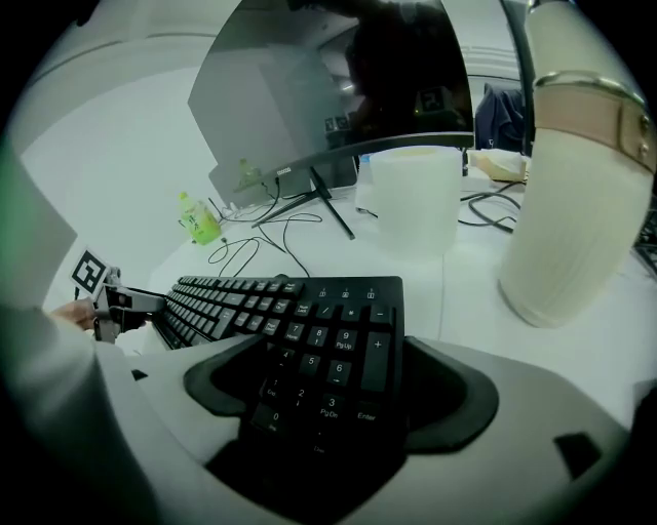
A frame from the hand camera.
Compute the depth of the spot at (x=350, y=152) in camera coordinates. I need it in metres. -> 0.187 m from the camera.
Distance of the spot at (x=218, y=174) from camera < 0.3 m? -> No.
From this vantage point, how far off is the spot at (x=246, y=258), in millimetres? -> Maybe 299 mm.
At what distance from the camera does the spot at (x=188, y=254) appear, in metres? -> Roughly 0.493 m from the viewpoint.
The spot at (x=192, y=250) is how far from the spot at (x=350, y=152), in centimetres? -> 68.6 cm
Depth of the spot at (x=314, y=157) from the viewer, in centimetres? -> Roughly 22.5 cm.
